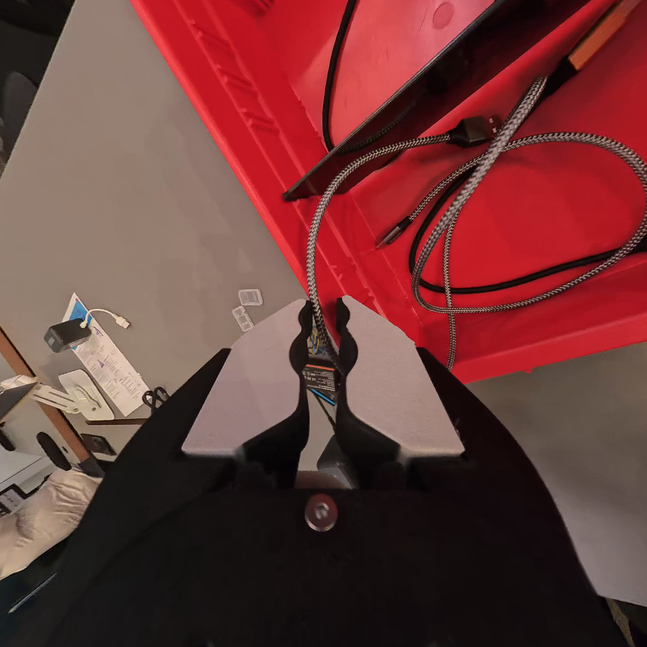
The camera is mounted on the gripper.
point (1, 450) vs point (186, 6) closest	point (186, 6)
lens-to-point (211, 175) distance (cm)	32.1
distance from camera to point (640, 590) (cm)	23.1
